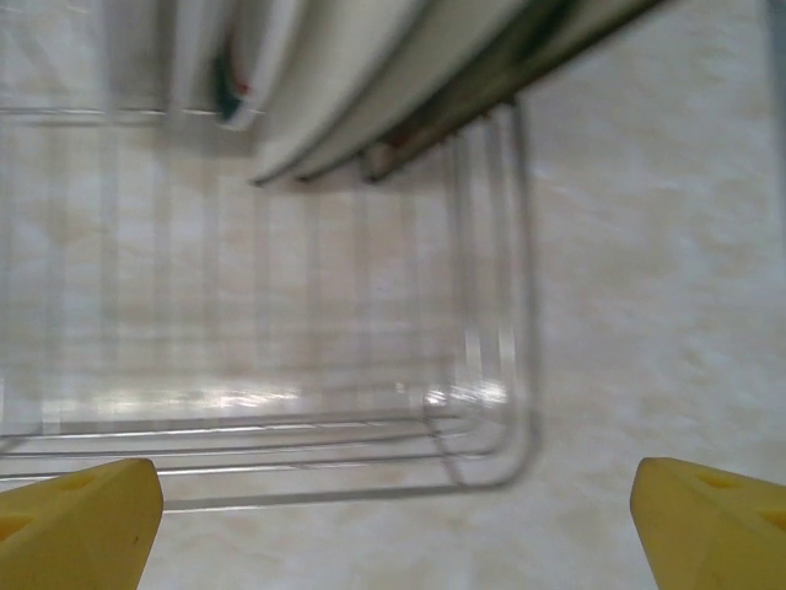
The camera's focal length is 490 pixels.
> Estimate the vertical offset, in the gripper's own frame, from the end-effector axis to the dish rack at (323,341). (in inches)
In the tool frame, the vertical correction needed to align with the dish rack at (323,341) is 3.4 inches down.
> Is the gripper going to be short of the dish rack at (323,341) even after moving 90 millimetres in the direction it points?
Yes.
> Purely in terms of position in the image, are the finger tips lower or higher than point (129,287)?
The finger tips are lower in the image.
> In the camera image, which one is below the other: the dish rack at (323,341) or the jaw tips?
In the camera image, the jaw tips are below the dish rack at (323,341).
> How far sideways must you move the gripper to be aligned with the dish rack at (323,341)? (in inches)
Relative to the jaws, the side-to-side position of the dish rack at (323,341) is 1.8 inches to the left.
